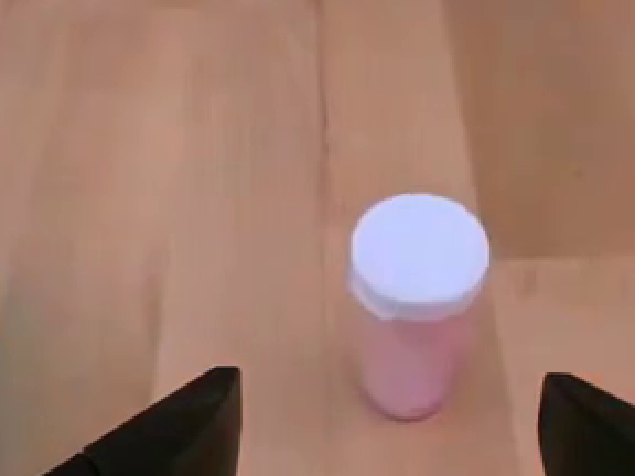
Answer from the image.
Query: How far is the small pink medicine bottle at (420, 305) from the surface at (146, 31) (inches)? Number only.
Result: 7.5
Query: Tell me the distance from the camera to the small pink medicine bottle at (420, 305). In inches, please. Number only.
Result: 5.3
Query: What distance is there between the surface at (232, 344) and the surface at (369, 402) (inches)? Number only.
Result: 1.6
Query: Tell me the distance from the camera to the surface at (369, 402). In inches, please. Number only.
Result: 7.2
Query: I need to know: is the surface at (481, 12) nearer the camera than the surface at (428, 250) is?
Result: no
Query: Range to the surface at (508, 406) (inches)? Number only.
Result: 7.1
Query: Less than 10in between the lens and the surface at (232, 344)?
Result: yes
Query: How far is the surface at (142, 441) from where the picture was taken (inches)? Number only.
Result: 3.1
